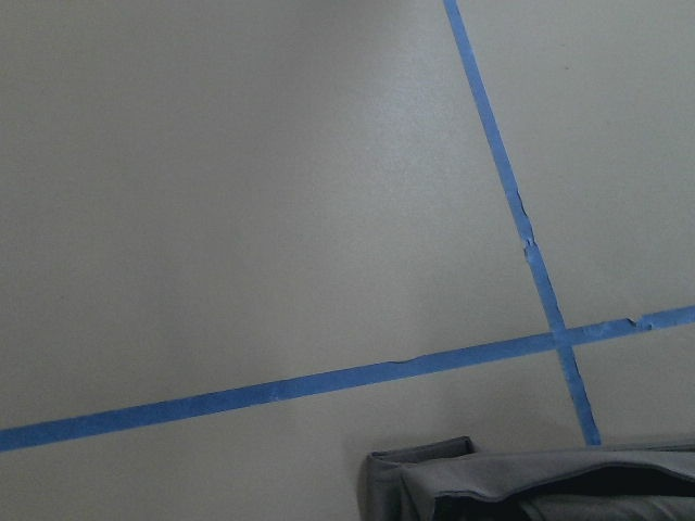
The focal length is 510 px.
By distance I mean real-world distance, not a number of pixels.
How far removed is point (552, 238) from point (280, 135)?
0.181 meters

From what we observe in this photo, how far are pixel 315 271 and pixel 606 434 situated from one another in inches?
7.33

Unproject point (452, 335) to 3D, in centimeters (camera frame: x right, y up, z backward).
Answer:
(5.9, -4.1, -28.6)

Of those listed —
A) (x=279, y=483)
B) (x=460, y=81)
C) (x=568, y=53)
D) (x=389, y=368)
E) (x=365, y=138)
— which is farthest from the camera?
(x=568, y=53)

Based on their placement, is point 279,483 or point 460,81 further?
point 460,81

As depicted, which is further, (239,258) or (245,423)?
(239,258)

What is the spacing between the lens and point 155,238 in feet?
0.914

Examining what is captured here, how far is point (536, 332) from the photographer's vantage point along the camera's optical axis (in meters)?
0.294

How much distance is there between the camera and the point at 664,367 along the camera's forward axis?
300mm

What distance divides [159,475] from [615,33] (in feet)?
1.403

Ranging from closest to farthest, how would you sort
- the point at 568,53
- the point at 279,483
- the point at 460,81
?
the point at 279,483
the point at 460,81
the point at 568,53

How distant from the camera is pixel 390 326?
28.2 centimetres

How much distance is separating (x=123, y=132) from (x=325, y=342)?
17.0cm

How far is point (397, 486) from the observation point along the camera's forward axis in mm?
253

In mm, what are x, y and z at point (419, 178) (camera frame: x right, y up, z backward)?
(45, 53, -315)

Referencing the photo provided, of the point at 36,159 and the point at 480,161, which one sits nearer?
the point at 36,159

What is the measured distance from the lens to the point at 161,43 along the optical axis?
0.318 meters

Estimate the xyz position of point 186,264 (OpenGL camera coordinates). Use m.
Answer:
(-0.088, 0.000, -0.276)

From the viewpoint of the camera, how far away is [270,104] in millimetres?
316

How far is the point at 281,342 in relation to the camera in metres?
0.270

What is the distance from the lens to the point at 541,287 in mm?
304

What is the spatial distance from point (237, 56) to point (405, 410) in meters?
0.240

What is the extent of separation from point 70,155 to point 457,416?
26.0cm
